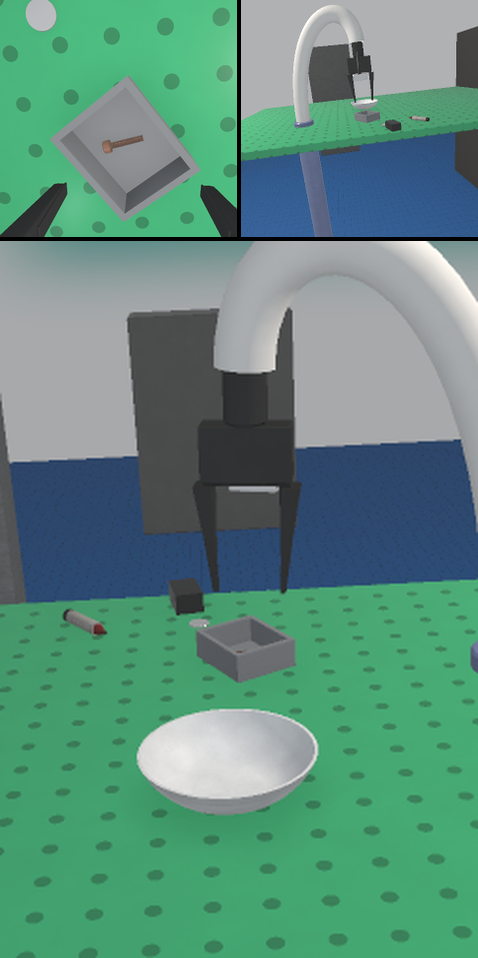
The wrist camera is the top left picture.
the bolt at x=119, y=143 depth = 0.179 meters.
the coin at x=41, y=15 depth estimate = 0.172 meters.
estimated depth of the tray at x=131, y=163 = 0.190 meters.
viewer distance to the spot at x=131, y=1 = 0.165 meters.
